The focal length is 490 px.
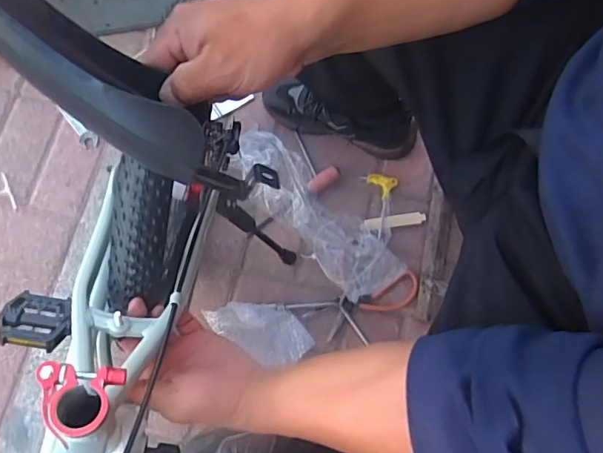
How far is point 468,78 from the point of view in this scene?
465 mm

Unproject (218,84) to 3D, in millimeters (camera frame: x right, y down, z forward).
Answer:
(-58, -99, 338)

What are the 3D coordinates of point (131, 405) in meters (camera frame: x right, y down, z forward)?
(-0.148, 0.156, 0.418)

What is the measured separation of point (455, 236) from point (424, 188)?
4.00 inches

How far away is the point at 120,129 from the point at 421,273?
0.638m

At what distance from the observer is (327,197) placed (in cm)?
87.1

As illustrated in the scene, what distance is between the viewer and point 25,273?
32.07 inches

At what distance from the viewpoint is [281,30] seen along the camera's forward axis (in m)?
0.334

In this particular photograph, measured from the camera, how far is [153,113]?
30.5cm

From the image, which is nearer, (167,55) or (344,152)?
(167,55)

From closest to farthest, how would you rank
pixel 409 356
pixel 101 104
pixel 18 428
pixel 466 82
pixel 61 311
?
pixel 101 104, pixel 409 356, pixel 466 82, pixel 61 311, pixel 18 428

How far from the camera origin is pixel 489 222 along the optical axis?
458 millimetres

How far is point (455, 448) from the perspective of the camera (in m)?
0.325

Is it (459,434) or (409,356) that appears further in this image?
(409,356)

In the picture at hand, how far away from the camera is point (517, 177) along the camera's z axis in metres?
0.417

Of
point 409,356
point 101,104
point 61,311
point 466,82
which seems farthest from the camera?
point 61,311

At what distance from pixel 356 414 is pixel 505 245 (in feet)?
0.647

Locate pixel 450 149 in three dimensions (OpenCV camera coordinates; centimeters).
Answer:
(15.1, -7.8, 50.0)

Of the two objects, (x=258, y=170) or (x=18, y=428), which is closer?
(x=258, y=170)

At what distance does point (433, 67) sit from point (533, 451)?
0.338 metres

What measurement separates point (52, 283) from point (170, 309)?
0.485 metres

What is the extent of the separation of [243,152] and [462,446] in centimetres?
59.0

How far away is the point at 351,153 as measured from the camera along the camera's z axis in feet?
2.953
